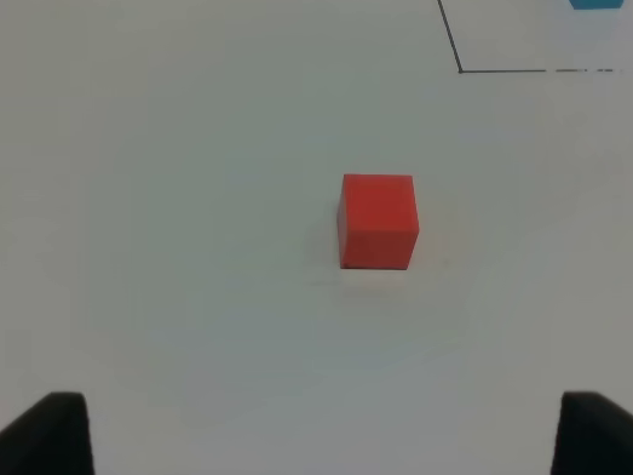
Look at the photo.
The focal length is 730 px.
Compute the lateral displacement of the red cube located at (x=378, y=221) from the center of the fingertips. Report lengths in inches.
1.3 inches right.
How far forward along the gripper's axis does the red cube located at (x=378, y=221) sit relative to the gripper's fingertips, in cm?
~24.4 centimetres.
